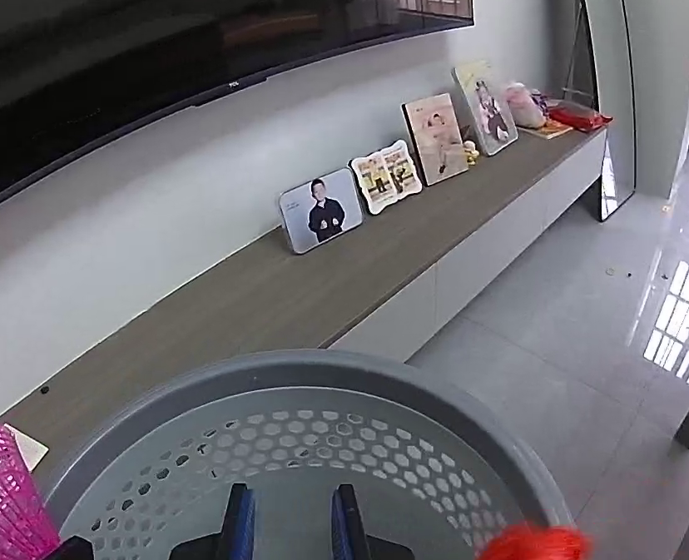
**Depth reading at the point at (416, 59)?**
115.9 cm

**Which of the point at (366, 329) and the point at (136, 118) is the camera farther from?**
the point at (366, 329)

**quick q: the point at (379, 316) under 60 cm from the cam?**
no

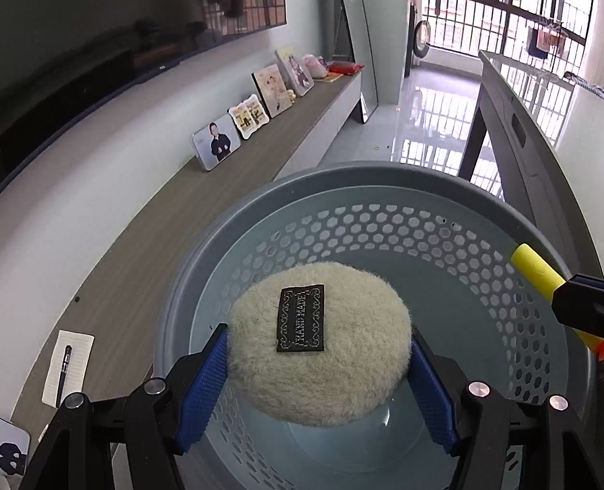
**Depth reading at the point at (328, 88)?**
127.5 cm

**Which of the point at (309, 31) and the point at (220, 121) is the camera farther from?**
the point at (309, 31)

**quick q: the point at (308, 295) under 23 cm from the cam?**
yes

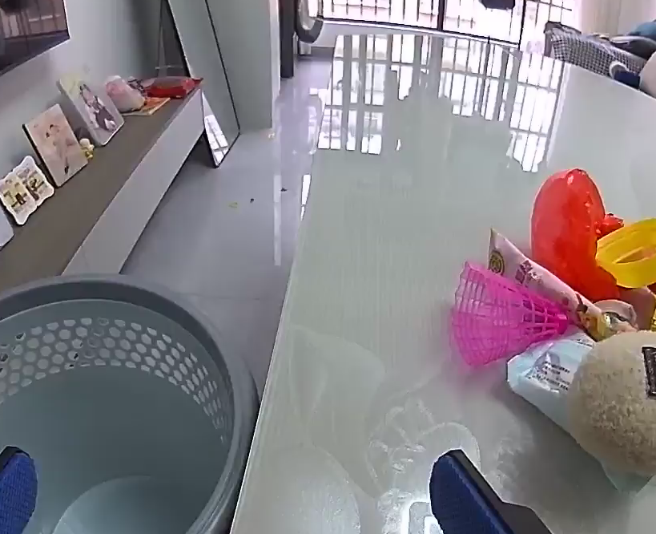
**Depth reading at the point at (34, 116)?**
113.7 cm

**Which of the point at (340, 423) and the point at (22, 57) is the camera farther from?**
the point at (22, 57)

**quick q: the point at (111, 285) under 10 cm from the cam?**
no

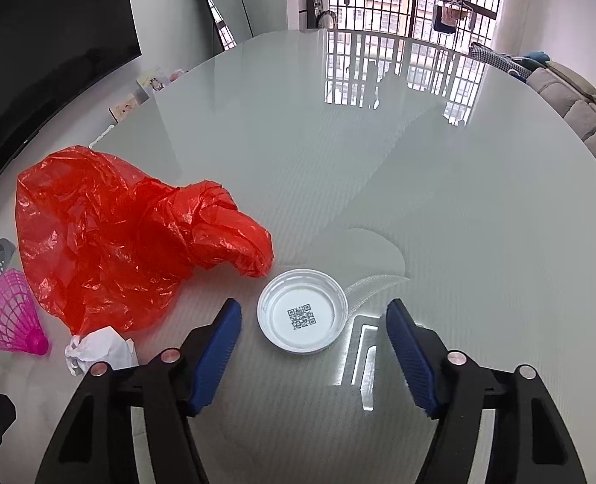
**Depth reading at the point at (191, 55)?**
133.2 cm

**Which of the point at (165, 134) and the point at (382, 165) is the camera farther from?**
the point at (165, 134)

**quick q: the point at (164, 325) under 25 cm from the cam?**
yes

